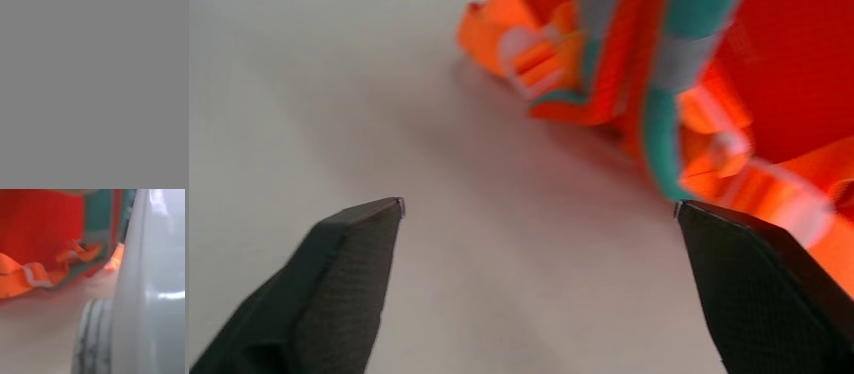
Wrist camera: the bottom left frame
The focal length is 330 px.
Of the two, point (15, 281) and point (93, 342), which one is farther back?
Point (15, 281).
In terms of distance to the camera, which is greater: point (103, 308) or point (95, 203)?
Point (95, 203).
Estimate the camera's range to point (142, 296). A rough figure will do.
2 inches.
How far is point (15, 281) to point (142, 296)? A rough figure will do.
13 inches.
